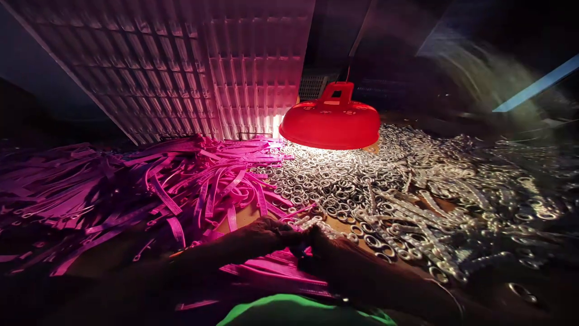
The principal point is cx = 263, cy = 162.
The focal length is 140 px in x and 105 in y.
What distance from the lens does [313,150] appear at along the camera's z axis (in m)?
0.527

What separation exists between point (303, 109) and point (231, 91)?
272 millimetres

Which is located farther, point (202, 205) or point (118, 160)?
point (118, 160)

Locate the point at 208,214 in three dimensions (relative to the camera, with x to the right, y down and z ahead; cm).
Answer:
(-14.1, 17.8, 36.2)

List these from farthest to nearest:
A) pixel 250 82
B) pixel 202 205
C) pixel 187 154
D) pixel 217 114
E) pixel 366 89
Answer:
pixel 366 89
pixel 187 154
pixel 217 114
pixel 250 82
pixel 202 205

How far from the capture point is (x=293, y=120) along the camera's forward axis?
0.364 m

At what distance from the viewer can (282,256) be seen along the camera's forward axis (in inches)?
10.19

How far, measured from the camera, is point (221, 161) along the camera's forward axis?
1.645 ft

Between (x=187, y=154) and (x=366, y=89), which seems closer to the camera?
(x=187, y=154)

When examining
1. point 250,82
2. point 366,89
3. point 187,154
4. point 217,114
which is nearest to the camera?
point 250,82

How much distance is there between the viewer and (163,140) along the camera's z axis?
607mm

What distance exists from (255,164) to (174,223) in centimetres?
33.4

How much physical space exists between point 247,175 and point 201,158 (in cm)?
19.5

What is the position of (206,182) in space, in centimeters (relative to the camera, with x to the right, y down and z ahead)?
(-17.8, 8.1, 43.4)

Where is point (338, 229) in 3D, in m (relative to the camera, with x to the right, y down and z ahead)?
(0.192, 0.228, 0.361)

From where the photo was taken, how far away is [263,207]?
40.6 cm

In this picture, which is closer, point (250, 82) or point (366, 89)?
point (250, 82)

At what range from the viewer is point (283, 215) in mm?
387

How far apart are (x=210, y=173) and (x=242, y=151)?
0.181m

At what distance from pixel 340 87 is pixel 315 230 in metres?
0.391

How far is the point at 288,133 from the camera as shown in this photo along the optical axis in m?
0.378

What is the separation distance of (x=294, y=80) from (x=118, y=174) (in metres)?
0.711

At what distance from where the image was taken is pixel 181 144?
58.5 centimetres
